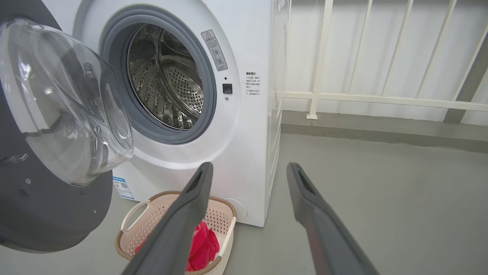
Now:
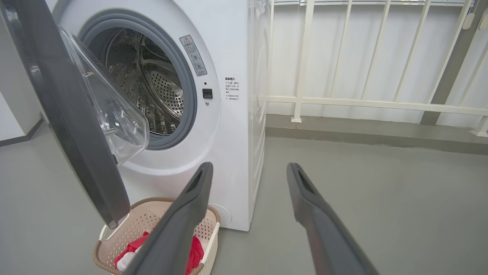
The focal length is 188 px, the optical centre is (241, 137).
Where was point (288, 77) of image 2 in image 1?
[305, 72]
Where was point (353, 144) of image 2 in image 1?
[372, 142]
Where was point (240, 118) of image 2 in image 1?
[260, 114]
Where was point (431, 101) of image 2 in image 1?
[457, 98]
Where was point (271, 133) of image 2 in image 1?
[286, 129]
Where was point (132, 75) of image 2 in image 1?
[151, 71]
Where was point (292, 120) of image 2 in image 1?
[307, 116]
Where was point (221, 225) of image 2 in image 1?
[237, 220]
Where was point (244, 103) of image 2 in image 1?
[264, 98]
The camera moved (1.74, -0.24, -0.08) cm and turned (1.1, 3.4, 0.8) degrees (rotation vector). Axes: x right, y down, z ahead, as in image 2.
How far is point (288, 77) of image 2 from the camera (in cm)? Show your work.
In image 1: (305, 72)
Lens distortion: small
Corrected for the turn = (305, 72) rotated by (-1.1, -3.4, -0.8) degrees = (292, 76)
Disparity in x = 292 - 288 = 4 px, too small to triangulate
Depth: about 115.2 cm
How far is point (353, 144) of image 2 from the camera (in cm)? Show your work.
In image 1: (372, 142)
Lens distortion: small
Corrected for the turn = (372, 142) rotated by (-1.1, -3.4, -0.8) degrees = (356, 144)
Disparity in x = 356 - 353 = 3 px, too small to triangulate
Depth: about 110.6 cm
